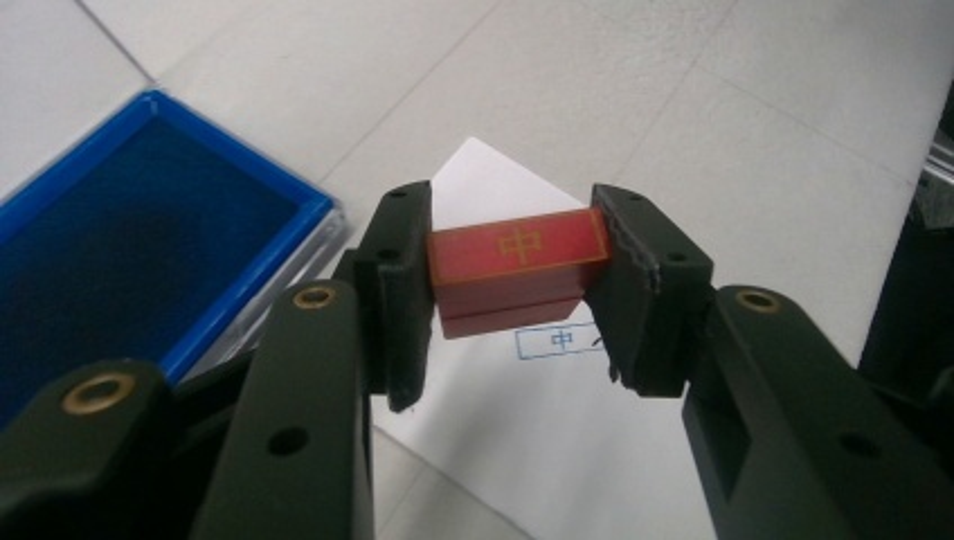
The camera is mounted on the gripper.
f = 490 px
Do you know how wide the red block at pixel 514,268 is? Tell me briefly.
3.4 centimetres, roughly.

closer to camera: the blue tray or the red block at pixel 514,268? Tell me briefly.
Looks like the red block.

